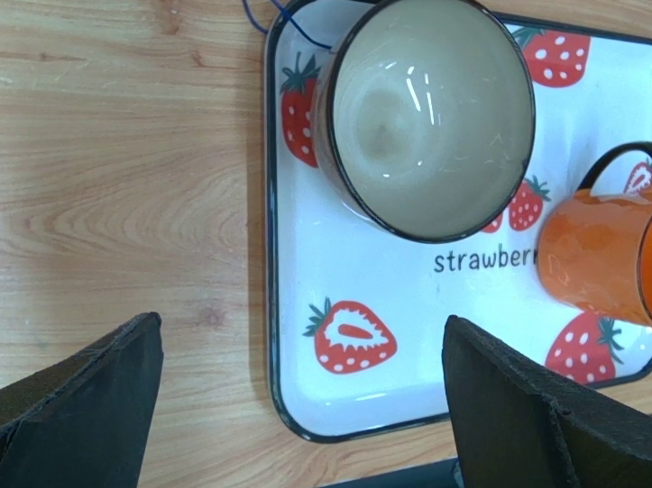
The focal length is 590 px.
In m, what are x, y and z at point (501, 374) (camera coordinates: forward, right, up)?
(0.105, 0.031, -0.023)

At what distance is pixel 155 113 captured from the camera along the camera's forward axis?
307 millimetres

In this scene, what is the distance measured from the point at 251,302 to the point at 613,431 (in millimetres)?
274

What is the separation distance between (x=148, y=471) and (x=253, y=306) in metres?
0.109

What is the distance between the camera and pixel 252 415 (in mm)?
345

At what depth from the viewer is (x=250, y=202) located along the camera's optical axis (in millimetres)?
335

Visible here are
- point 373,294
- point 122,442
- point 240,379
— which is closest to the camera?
point 122,442

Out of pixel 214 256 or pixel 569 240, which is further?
pixel 569 240

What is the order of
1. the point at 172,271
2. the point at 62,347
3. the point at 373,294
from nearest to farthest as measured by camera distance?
the point at 62,347
the point at 172,271
the point at 373,294

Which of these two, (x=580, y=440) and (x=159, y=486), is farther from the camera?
(x=159, y=486)

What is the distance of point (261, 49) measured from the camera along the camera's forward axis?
331 mm

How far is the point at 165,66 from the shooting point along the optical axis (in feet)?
1.009

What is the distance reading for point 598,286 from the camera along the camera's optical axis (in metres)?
0.390

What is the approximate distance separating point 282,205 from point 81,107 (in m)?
0.117

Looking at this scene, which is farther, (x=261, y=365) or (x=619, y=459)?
(x=261, y=365)

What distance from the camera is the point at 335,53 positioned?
0.913 feet

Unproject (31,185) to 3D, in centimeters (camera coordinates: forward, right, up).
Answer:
(28.3, -14.5, 2.9)

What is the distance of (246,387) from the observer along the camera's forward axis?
34.2 centimetres

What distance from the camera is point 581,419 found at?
0.083 meters

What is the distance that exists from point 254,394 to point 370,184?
0.466ft

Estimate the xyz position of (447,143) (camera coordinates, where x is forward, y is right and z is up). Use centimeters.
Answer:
(35.7, 7.3, 6.0)

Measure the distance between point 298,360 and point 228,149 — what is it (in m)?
0.131

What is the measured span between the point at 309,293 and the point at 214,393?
8.1cm
